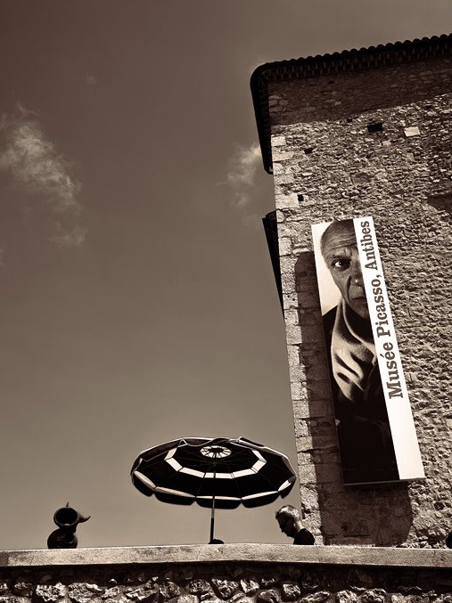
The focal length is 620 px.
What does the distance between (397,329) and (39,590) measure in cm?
665

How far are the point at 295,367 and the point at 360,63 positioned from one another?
22.2 feet

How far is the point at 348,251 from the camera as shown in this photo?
33.9ft

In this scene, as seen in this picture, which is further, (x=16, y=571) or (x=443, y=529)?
(x=443, y=529)

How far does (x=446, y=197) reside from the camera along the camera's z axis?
426 inches

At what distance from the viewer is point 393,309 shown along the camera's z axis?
9.82m

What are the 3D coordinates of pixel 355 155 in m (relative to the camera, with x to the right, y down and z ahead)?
(2.43, -2.75, 11.64)

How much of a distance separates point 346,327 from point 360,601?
5638 millimetres

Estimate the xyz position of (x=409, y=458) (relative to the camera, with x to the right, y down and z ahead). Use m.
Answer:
(2.47, 2.11, 8.44)

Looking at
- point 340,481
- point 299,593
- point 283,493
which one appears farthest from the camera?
point 340,481

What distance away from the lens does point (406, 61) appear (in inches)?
492

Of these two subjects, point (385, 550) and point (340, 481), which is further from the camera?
point (340, 481)

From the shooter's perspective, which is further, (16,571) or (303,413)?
(303,413)

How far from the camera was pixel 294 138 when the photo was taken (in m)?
12.1

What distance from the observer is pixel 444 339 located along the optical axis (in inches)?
373

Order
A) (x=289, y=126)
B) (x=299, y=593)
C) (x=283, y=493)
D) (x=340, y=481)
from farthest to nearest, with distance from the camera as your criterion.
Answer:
(x=289, y=126) > (x=340, y=481) > (x=283, y=493) > (x=299, y=593)

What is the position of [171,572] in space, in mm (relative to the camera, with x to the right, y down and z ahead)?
(-397, 1979, 4615)

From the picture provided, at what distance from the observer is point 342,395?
29.9 feet

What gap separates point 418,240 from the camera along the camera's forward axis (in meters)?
10.5

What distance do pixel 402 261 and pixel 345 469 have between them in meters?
3.67

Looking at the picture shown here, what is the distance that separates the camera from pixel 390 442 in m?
8.58

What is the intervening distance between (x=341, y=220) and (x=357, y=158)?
5.05 feet

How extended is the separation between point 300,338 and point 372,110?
16.8ft
